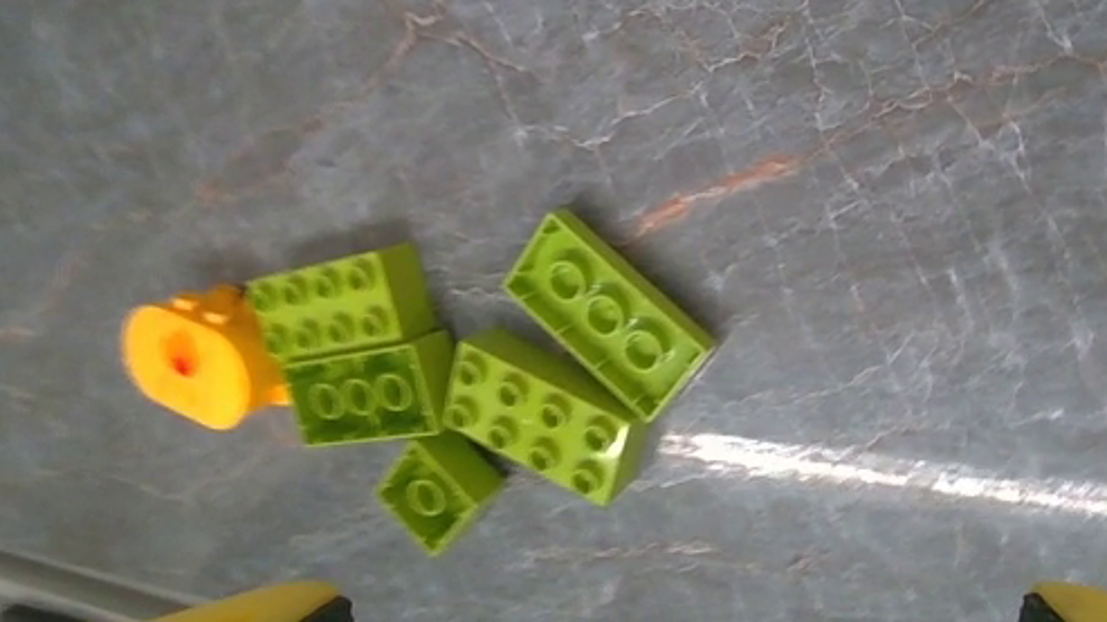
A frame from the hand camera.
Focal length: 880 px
### If you packed items into a bag while scanning the picture left to right, would the green legos go in after the round orange lego near column 194, row 362?
Yes

### Which sideways nudge to the green legos is the risky one with the round orange lego near column 194, row 362 nearby, left or right from the camera's view?
Left

